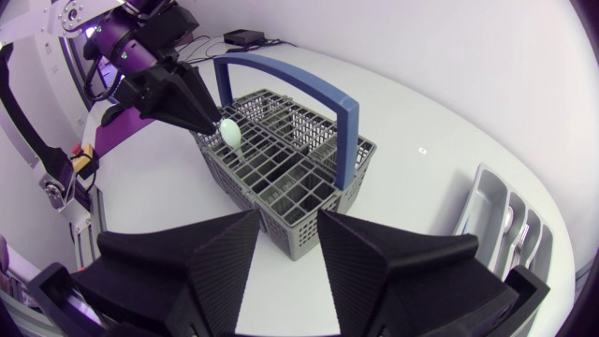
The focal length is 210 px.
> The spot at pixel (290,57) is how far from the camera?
The camera is 776 mm from the spot at pixel (290,57).
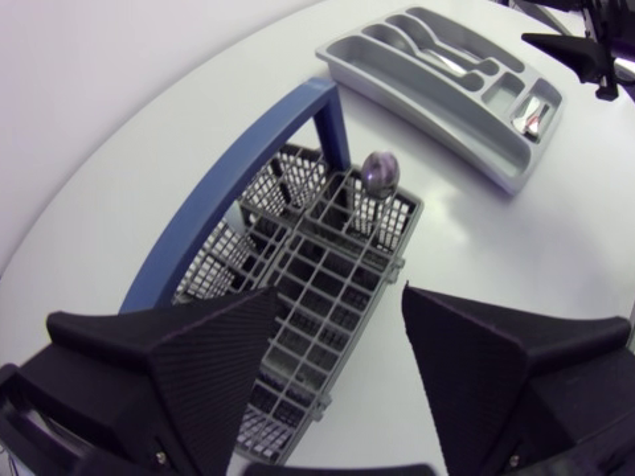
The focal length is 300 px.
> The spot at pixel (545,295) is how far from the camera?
The camera is 272 mm from the spot at pixel (545,295).
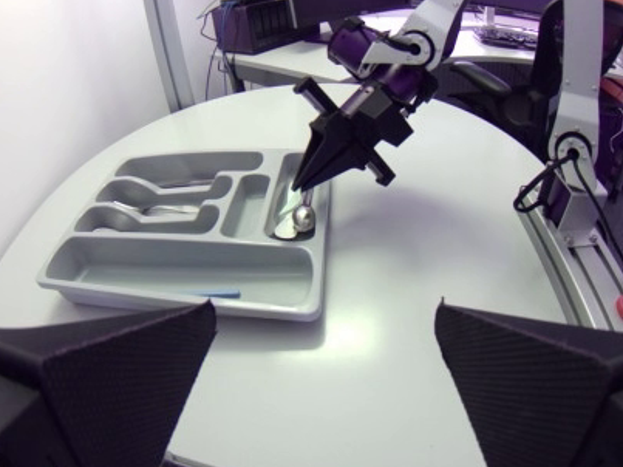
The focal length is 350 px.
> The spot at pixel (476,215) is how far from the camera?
The camera is 427 mm from the spot at pixel (476,215).
